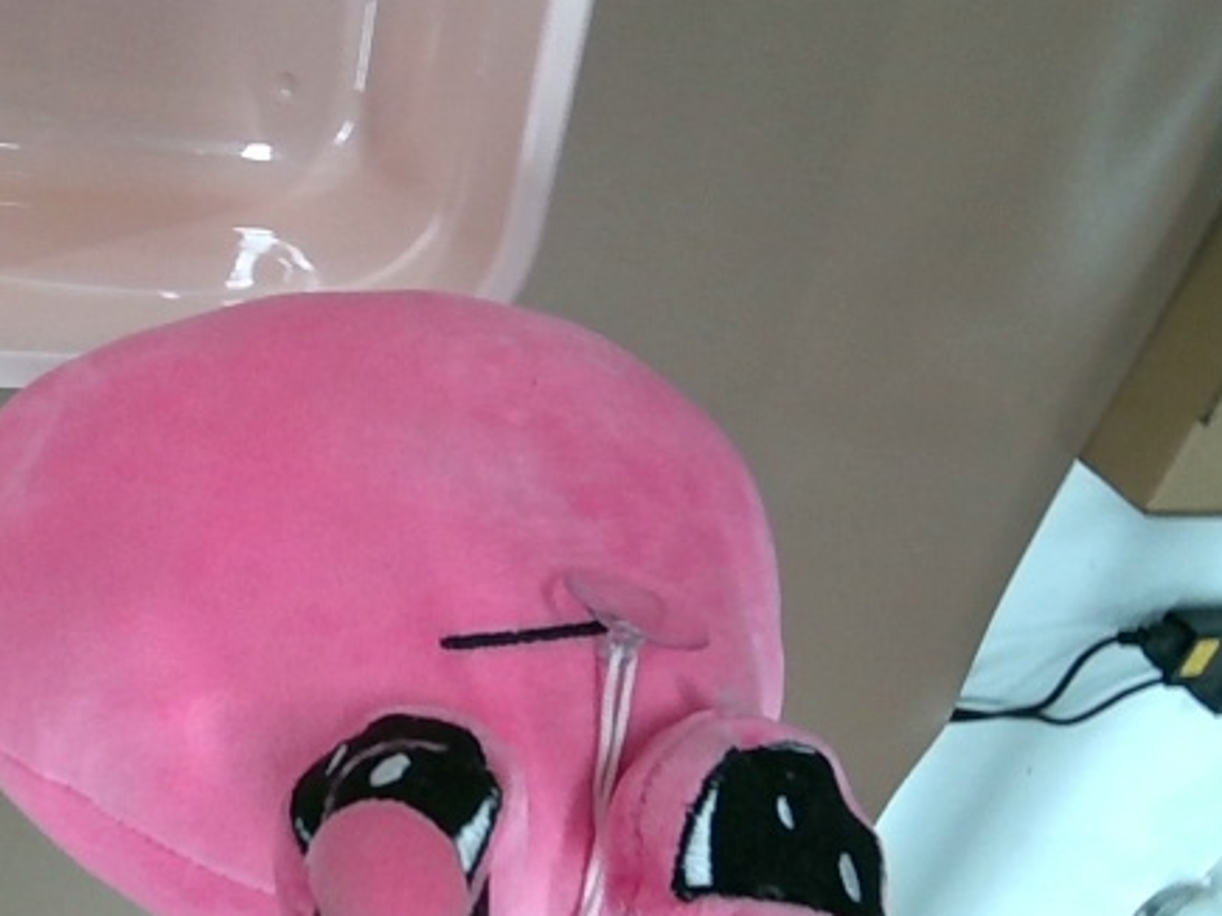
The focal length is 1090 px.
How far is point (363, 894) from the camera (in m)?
0.133
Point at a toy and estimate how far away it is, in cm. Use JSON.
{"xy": [363, 605], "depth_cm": 18.8}
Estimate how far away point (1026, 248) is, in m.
0.567
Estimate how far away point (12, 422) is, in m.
0.214
